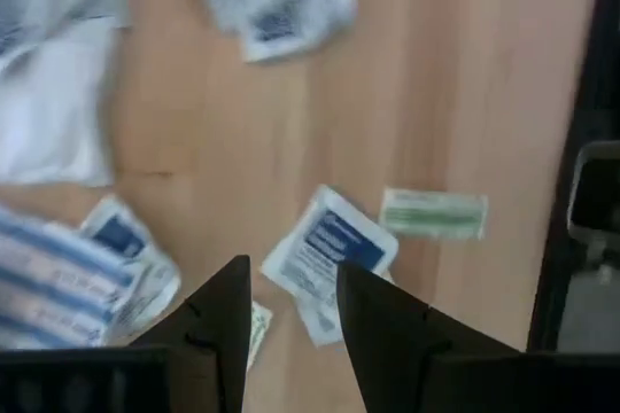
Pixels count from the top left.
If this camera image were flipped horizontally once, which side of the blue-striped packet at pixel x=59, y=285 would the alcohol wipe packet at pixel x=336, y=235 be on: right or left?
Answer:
left
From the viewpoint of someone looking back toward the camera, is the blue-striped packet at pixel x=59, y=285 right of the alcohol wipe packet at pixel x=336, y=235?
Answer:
yes
